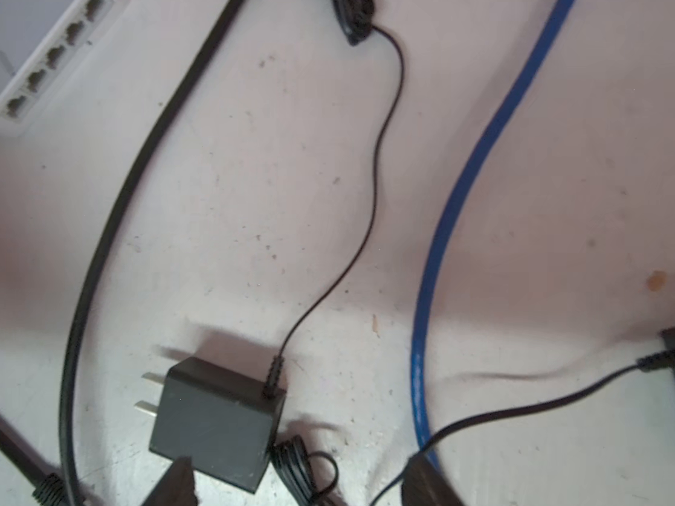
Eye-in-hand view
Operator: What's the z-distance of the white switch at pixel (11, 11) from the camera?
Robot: It's roughly 19.1 centimeters from the lens.
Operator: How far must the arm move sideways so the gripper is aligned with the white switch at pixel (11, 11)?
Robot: 12.9 centimeters to the left, more or less.
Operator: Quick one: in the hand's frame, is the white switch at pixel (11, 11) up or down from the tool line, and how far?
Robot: 9.4 centimeters up relative to the gripper axis.
